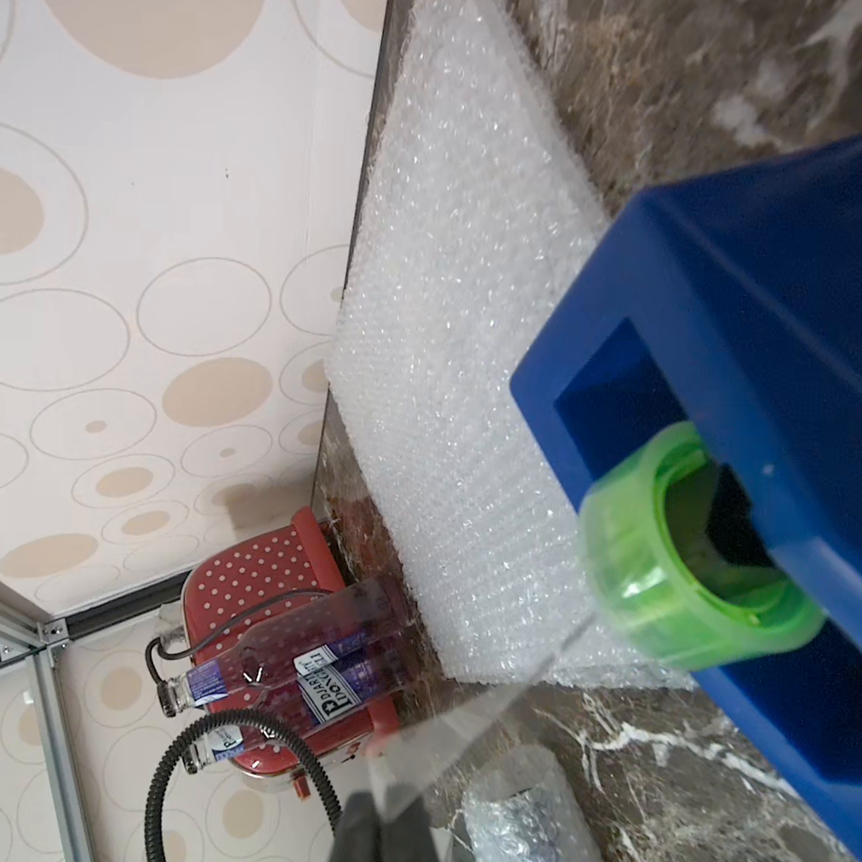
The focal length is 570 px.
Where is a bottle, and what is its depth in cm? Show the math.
Pixel: (304, 638)
Edges: (267, 619), (294, 679)
Apparent size = sqrt((294 - 267)^2 + (679 - 619)^2) = 66 px
True size: about 5.2 cm
Depth = focal length * true size / apparent size = 570 * 5.2 / 66 = 44.9 cm
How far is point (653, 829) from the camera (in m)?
0.260
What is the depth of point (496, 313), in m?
0.250
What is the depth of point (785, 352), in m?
0.087
